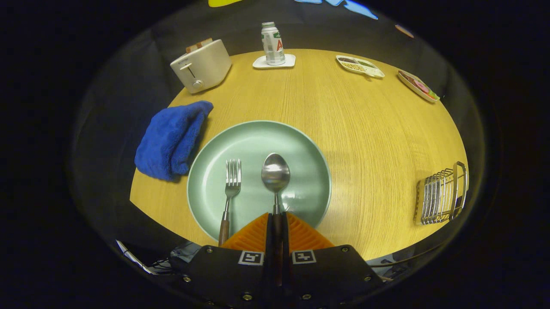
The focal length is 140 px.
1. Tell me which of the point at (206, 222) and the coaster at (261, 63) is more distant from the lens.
the coaster at (261, 63)
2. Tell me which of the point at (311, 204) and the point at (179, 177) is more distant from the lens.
the point at (179, 177)
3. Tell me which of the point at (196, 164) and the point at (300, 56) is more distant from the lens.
the point at (300, 56)
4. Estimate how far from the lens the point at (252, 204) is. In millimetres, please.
approximately 174mm
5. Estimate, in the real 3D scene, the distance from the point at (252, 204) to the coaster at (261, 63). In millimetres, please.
approximately 464mm
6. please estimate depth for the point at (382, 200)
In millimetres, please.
approximately 156mm
